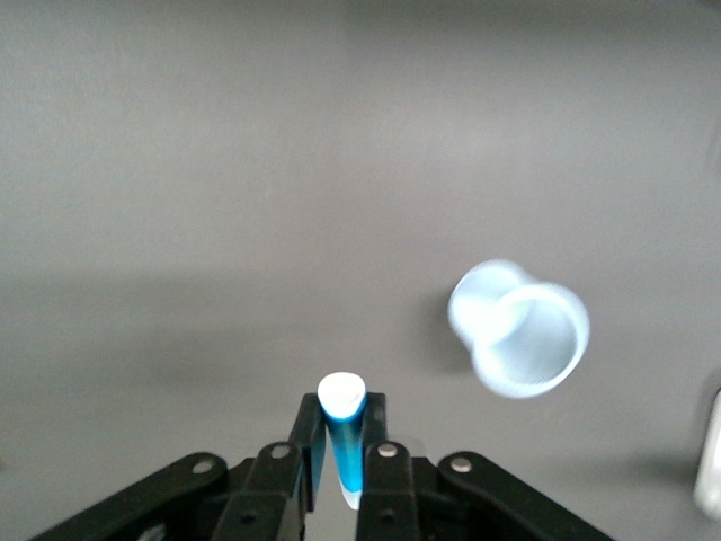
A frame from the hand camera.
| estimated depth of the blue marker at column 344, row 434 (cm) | 14.7 |
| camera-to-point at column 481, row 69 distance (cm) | 38.9 |
